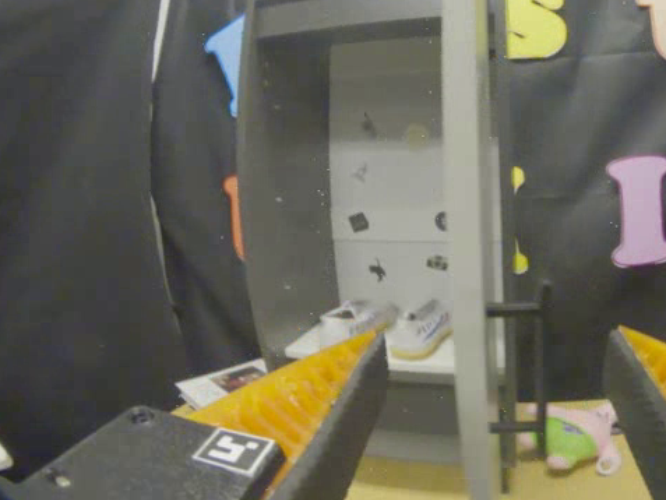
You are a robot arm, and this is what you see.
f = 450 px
what is distance of the plush toy @ [577, 437] to the camera
Give it in centimeters. Answer in a sentence.
The depth of the plush toy @ [577, 437] is 66.8 centimeters.
Please tell me whether the spot at [599, 225] or the spot at [204, 235] is farther from the camera. Answer in a sentence.
Between the spot at [599, 225] and the spot at [204, 235], the object deeper in the scene is the spot at [204, 235].
For the log: distance between the spot at [580, 349] and the plush toy @ [577, 437] (centimeters)? Answer in a sentence.
The distance of the spot at [580, 349] from the plush toy @ [577, 437] is about 42.8 centimeters.
In this photo, does the spot at [501, 69] lie less than 20 centimeters from the point the shot was taken from?
nope
is the spot at [580, 349] nearer to camera compared to the spot at [307, 131]
nope
i need the depth for the spot at [172, 144]
Give it in centimeters. Answer in a sentence.
Relative to the camera, the spot at [172, 144] sits at a depth of 128.3 centimeters.
So is the spot at [591, 415] further from the camera than 50 centimeters, would you say?
yep
